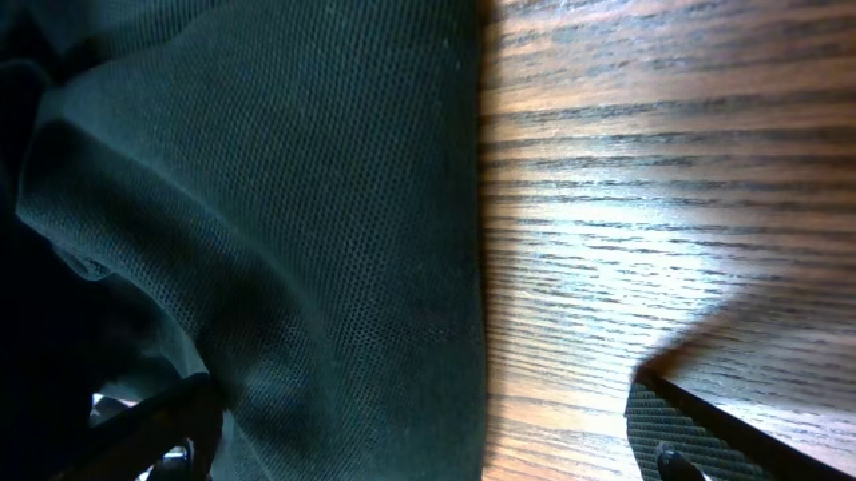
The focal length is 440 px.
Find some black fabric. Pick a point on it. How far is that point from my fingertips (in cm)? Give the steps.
Where the fingertips would meet: pixel (423, 397), depth ≈ 9.5 cm
Black fabric: pixel (245, 182), depth ≈ 8.2 cm
Ahead = object depth - fingertip depth = 8.2 - 9.5 = -1.3 cm
Right of the fingertips ≈ -3.4 cm
Down from the fingertips ≈ -4.6 cm
Total distance = √(ahead² + right² + down²) = √((-1.3)² + (-3.4)² + (-4.6)²) = 5.9 cm
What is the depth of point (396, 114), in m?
0.072
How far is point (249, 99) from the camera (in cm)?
7.6
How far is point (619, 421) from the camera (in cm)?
10.7
